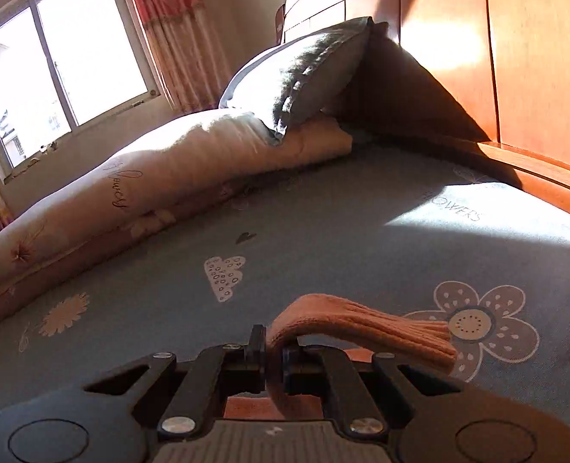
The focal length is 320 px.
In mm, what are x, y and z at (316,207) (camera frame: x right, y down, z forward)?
(60, -46, 615)

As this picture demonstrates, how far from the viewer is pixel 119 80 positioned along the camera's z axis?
193.7 cm

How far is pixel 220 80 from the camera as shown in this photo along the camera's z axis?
1.947m

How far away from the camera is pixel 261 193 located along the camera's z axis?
0.770 metres

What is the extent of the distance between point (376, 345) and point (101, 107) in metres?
2.504

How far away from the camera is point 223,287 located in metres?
0.475

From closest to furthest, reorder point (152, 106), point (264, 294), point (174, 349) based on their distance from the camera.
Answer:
point (174, 349) → point (264, 294) → point (152, 106)

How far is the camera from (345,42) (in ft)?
2.245

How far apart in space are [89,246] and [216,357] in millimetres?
776

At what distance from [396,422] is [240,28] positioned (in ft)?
7.984

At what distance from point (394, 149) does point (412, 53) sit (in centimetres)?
26.2

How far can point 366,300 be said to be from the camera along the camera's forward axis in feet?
1.216

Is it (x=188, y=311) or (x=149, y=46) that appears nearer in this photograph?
(x=188, y=311)

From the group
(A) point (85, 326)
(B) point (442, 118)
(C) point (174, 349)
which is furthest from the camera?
(B) point (442, 118)

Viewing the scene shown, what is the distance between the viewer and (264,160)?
74.5 centimetres

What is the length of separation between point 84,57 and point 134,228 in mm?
1981

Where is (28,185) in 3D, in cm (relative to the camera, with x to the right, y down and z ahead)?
(-190.9, -39.8, 181.3)

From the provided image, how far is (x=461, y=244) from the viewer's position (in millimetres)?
400

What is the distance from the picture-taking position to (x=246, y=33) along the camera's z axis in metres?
1.896

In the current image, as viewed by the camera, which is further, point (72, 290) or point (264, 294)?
point (72, 290)

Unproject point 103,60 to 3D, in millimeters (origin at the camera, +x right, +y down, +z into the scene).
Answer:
(-1305, -1302, 1826)

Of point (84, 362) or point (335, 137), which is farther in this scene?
point (335, 137)

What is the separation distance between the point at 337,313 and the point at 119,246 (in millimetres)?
758
